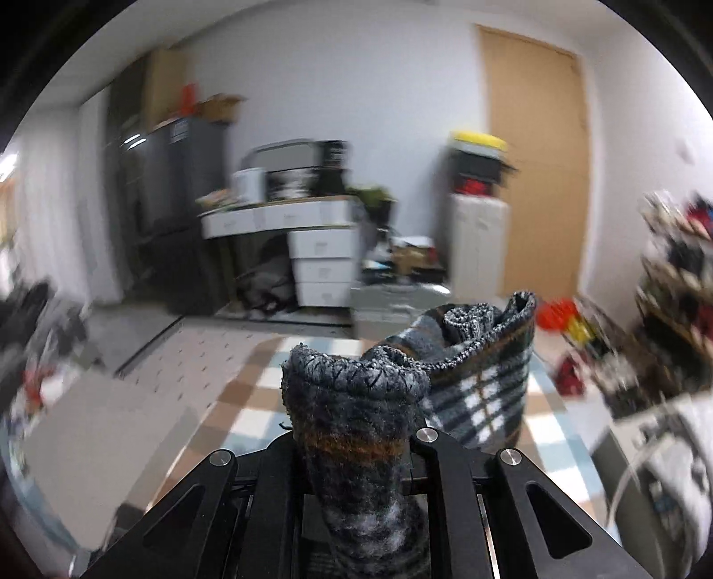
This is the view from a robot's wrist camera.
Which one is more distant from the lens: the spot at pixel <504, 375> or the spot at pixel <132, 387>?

The spot at pixel <132, 387>.

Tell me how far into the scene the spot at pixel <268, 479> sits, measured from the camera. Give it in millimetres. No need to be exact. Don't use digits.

Sixty-one millimetres.

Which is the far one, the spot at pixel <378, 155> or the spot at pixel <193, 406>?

The spot at pixel <378, 155>.

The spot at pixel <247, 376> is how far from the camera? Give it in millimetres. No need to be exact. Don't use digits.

Four hundred eighty-five millimetres.

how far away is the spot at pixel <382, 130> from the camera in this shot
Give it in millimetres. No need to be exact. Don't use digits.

One thousand four hundred eighty-one millimetres.

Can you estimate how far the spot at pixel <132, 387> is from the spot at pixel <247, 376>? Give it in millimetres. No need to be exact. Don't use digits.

One thousand one hundred seventy-two millimetres.

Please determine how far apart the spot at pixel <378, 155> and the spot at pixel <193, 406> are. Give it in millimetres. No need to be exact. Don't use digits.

One thousand seven hundred twenty millimetres.

